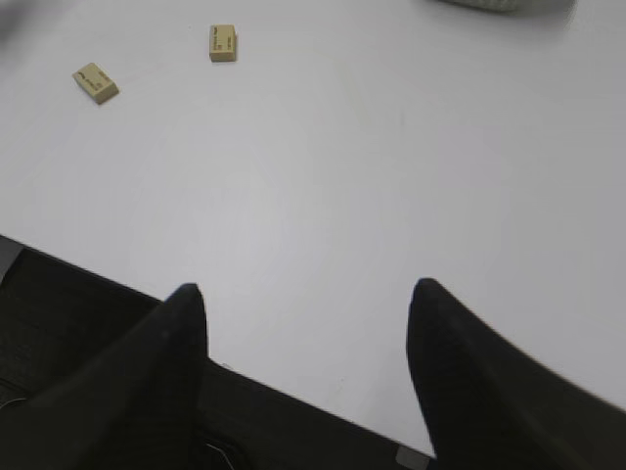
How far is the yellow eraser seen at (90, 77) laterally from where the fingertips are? left by 17.6cm
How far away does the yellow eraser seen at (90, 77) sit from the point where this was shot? roughly 40.0cm
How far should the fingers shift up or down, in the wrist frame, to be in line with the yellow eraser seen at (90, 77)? up by 1.2cm
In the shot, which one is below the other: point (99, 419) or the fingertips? point (99, 419)
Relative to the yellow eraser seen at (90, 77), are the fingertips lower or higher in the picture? lower
